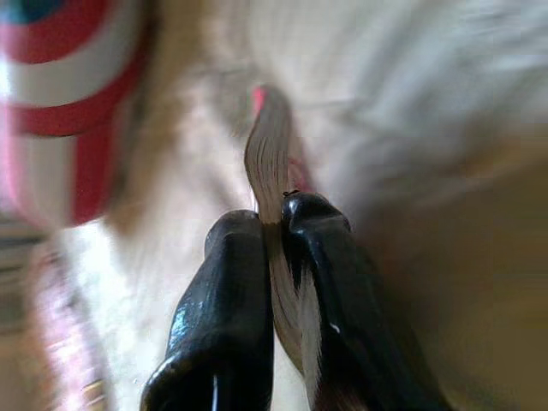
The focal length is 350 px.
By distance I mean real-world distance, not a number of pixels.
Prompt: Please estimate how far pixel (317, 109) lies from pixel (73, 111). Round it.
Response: 41cm

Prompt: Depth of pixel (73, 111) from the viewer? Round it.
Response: 50cm

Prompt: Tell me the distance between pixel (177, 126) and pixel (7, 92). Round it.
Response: 26cm

